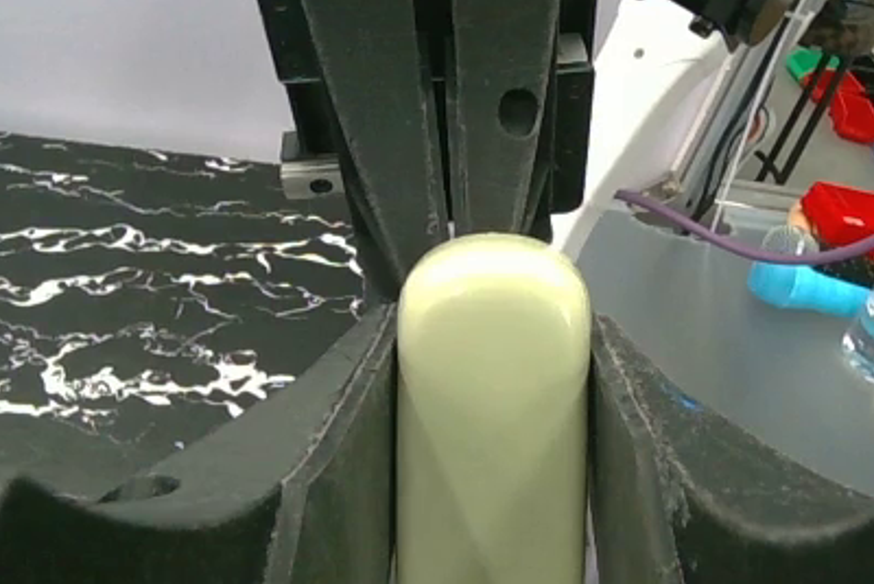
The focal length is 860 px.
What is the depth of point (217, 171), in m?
0.760
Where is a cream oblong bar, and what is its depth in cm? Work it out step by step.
Position in the image: (492, 305)
Endpoints: (398, 487), (584, 487)
Span in the image = 584 - 398 = 186 px
Real span: about 2.6 cm
Depth = focal length * real span / span in the image = 860 * 2.6 / 186 = 12.0 cm
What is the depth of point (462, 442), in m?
0.118
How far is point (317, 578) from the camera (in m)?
0.075
